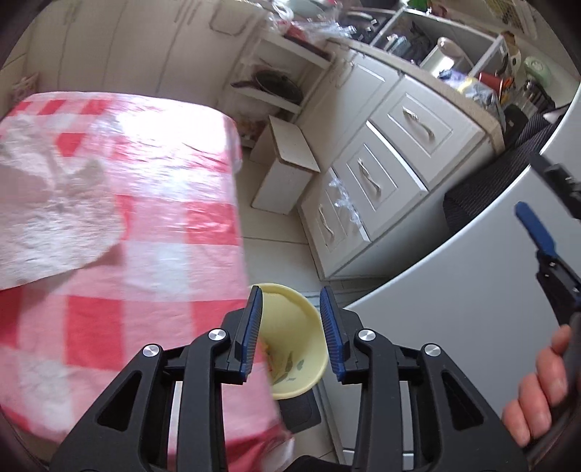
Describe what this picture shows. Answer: A tilted view of a kitchen shows a table with a checked cover, pale cabinets with a cluttered countertop, a yellowish tub low down, and black gripper fingers in the foreground.
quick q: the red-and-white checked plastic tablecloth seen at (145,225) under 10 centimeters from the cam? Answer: no
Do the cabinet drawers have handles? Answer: Yes, they do.
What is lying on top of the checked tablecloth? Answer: A crumpled white sheet, like a paper napkin or cloth, is lying on the tablecloth.
